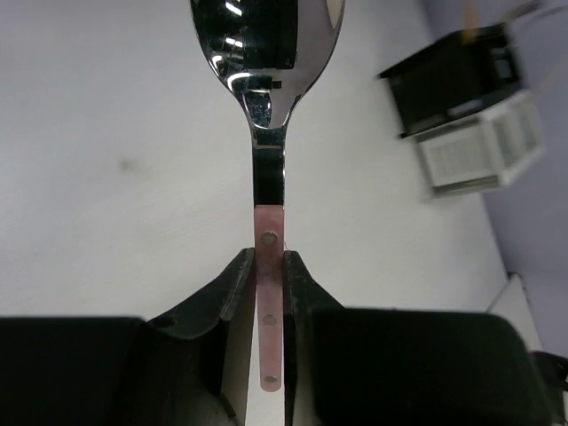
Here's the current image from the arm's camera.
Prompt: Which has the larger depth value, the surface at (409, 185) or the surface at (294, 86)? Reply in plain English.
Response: I think the surface at (409, 185).

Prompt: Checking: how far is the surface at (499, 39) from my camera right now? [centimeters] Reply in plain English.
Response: 53.4 centimeters from the camera.

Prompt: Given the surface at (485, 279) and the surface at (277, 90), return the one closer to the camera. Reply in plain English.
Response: The nearer one is the surface at (277, 90).

